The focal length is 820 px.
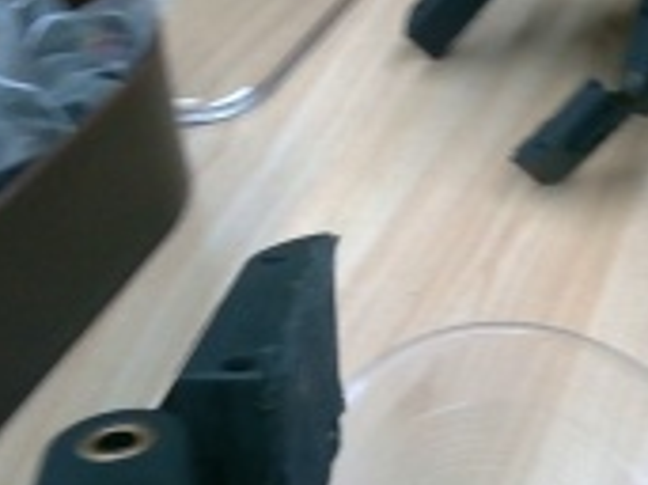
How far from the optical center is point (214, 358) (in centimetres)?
8.3

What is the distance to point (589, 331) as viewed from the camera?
25.1 centimetres

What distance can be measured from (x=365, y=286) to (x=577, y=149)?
0.287 ft

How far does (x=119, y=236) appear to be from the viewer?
0.257m

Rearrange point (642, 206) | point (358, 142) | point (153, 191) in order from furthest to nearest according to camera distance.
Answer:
point (358, 142)
point (642, 206)
point (153, 191)

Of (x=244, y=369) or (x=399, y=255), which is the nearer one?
(x=244, y=369)

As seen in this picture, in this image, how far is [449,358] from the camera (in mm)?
246

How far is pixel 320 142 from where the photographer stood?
0.314 meters

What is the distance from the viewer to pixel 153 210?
270mm

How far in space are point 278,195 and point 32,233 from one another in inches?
3.72

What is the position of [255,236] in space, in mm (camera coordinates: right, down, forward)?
(-22, -1, 282)

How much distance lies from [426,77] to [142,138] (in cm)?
13.5

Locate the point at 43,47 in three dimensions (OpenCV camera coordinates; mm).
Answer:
(-78, -55, 254)

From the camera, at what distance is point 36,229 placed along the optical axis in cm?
22.2

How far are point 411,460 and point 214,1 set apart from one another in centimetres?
23.5

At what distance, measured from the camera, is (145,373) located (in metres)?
0.246

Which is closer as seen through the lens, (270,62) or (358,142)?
(358,142)

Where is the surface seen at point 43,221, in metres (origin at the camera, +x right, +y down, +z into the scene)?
(-0.071, -0.005, 0.224)

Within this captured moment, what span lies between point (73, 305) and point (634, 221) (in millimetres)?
187

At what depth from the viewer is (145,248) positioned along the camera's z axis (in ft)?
0.891

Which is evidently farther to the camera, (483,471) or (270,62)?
(270,62)

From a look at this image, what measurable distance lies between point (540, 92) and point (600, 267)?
3.73 inches

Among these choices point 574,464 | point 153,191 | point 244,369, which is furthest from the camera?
point 153,191
